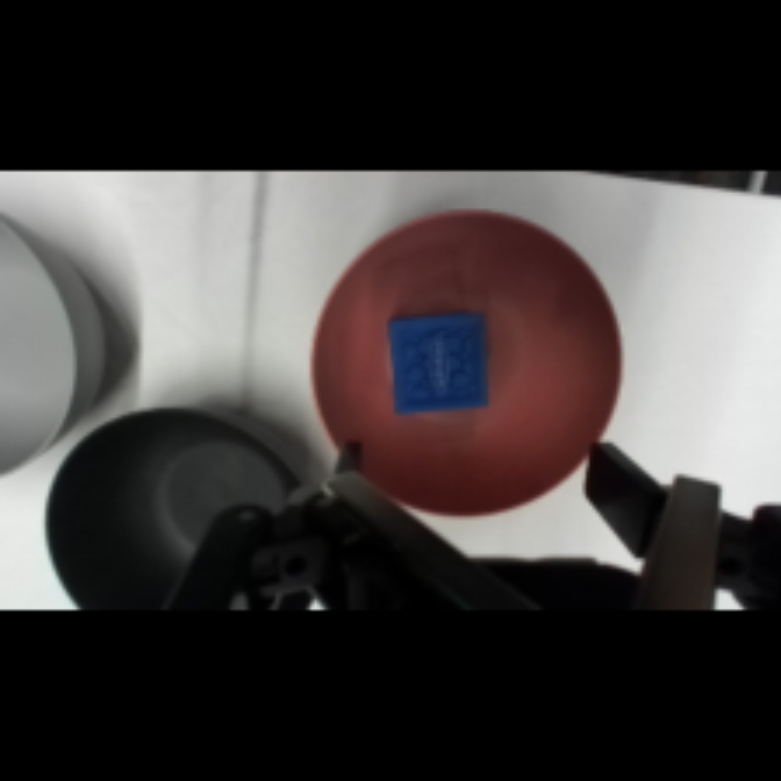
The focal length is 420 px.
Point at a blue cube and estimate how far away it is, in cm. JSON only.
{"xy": [441, 364], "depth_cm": 26.6}
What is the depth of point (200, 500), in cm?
31.6
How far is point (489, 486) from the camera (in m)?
0.271
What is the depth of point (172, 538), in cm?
31.9
